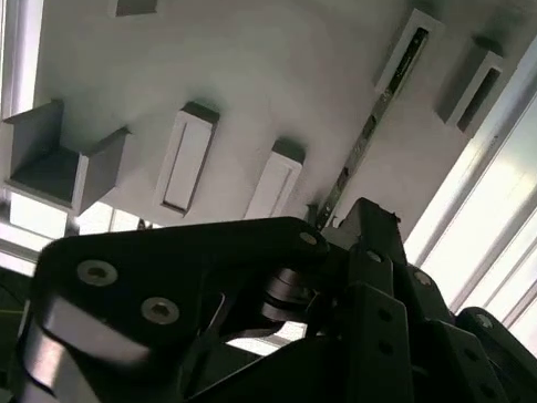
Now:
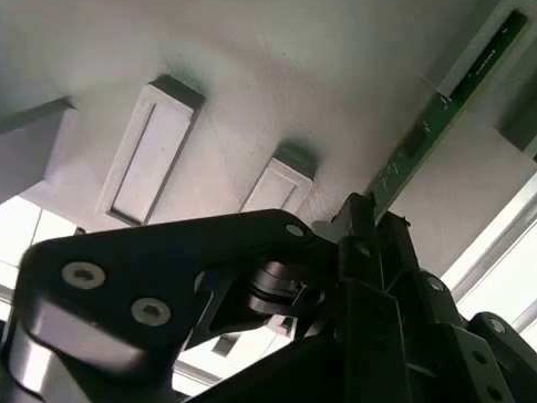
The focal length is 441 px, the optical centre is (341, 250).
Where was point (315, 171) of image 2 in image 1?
[303, 157]
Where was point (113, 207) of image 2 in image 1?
[164, 200]
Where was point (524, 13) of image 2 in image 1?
[425, 29]
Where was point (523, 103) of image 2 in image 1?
[449, 88]
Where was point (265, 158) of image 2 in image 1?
[267, 152]
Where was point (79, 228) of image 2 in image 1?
[141, 220]
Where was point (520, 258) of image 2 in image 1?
[476, 208]
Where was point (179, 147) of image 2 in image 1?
[206, 151]
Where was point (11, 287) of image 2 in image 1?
hidden
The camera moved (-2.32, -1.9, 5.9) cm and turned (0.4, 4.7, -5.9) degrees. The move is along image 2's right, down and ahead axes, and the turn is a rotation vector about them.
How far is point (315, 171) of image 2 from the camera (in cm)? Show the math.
Same point in image 1: (303, 157)
Lens distortion: small
With the camera's turn undone = (303, 157) rotated by (-0.4, -4.7, 5.9) degrees = (276, 154)
Shift in x = 276 - 315 = -39 px
Pixels from centre = 276 - 341 = -65 px
Depth = (focal length * move right - pixels from centre * move ahead) / shift = (441 * (-2.32) - (-65) * 5.9) / (-39) = (-1023.12 - (-383.5)) / (-39) = -639.62 / (-39) = 16.4 cm
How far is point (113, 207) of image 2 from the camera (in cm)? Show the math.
Same point in image 1: (164, 200)
Lens distortion: small
With the camera's turn undone = (164, 200) rotated by (-0.4, -4.7, 5.9) degrees = (127, 181)
Shift in y = 181 - 207 = -26 px
Pixels from centre = 181 - 250 = -69 px
Depth = (focal length * move down - pixels from centre * move ahead) / shift = (441 * (-1.9) - (-69) * 5.9) / (-26) = (-837.9 - (-407.1)) / (-26) = -430.8 / (-26) = 16.6 cm
